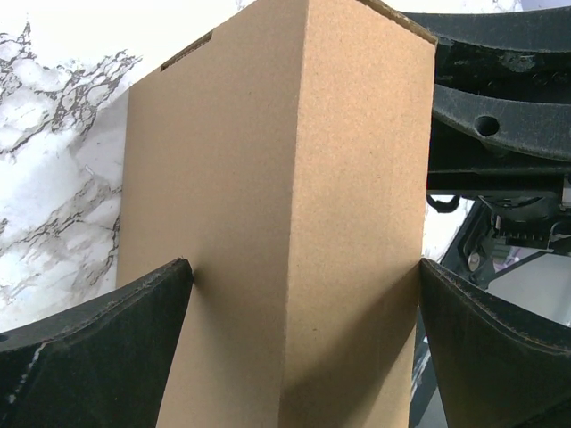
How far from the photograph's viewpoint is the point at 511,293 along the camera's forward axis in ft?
2.003

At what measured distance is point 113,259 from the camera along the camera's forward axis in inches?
9.91

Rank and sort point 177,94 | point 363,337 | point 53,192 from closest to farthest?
point 363,337 < point 177,94 < point 53,192

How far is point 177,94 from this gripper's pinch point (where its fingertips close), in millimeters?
95

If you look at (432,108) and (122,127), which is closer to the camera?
(432,108)

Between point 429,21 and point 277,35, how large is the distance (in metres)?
0.073

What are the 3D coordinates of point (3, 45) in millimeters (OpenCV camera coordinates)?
(-145, -87, 213)

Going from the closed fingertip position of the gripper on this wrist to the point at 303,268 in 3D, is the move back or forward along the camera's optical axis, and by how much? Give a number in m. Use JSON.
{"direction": "back", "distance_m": 0.042}

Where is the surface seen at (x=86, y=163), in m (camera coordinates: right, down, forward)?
(-0.117, -0.030, 0.239)

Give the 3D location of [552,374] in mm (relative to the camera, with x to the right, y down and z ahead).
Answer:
(44, 27, 59)

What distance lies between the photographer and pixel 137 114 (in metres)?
0.229

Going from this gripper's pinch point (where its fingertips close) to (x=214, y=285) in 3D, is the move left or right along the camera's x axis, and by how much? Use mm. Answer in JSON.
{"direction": "left", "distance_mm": 31}

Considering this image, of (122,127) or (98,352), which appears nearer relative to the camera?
(98,352)

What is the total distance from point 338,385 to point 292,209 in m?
0.057

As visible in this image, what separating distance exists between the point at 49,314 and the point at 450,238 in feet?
1.428

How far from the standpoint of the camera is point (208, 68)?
0.494 ft

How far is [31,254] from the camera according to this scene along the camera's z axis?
22.7 centimetres

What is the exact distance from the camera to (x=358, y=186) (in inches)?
4.56

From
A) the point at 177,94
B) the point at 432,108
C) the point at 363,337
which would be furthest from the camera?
the point at 177,94

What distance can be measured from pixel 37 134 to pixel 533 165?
0.813ft

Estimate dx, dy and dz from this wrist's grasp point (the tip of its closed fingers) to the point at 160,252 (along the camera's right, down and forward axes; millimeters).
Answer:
(-64, -2, 36)

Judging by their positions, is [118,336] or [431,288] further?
[431,288]

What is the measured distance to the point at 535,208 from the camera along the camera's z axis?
0.229 m

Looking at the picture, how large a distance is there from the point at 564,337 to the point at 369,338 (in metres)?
0.062

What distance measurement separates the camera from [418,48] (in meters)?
0.127

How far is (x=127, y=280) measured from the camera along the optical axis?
0.231 meters

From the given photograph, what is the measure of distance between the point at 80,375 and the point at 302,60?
90 mm
